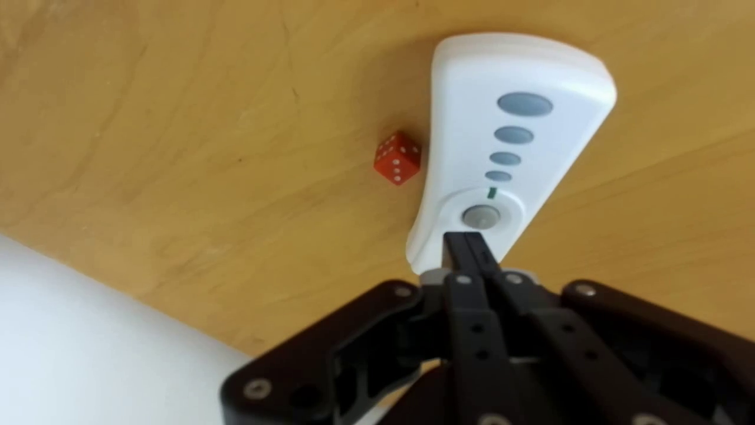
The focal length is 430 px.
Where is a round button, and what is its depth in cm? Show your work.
Position in the image: (482, 216)
Edges: (462, 217), (500, 217)
Size in pixels = 500 - 462 = 38 px
Real size ≈ 1.5 cm
Depth = focal length * real size / size in pixels = 430 * 1.5 / 38 = 17.0 cm
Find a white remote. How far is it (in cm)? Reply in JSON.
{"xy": [472, 141], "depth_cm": 15.2}
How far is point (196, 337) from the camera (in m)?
0.430
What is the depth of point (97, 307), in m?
0.375
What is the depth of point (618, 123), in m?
0.176
